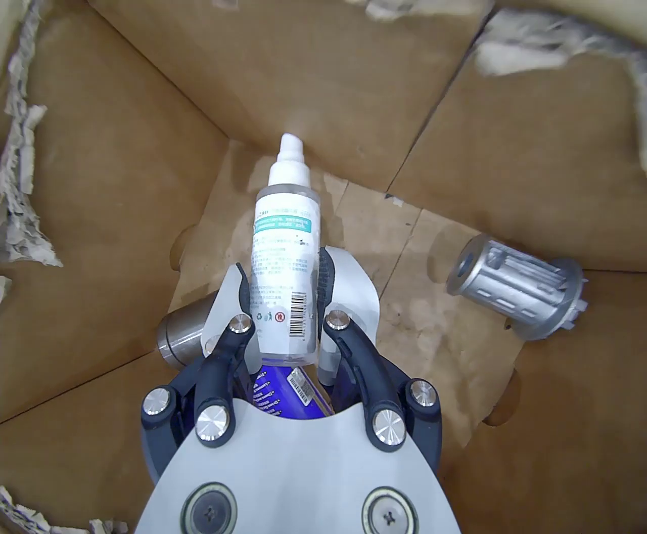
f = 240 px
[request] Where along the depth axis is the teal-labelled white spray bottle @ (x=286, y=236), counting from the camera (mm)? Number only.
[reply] 123
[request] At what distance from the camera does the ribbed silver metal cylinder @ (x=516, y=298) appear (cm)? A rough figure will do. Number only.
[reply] 14
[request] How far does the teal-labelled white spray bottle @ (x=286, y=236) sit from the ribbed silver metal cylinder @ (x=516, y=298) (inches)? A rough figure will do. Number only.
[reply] 6
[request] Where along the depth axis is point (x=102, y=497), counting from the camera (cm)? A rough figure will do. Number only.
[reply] 12
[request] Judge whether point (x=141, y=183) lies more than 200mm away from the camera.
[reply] No
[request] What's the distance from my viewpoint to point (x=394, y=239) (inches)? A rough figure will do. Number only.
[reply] 8
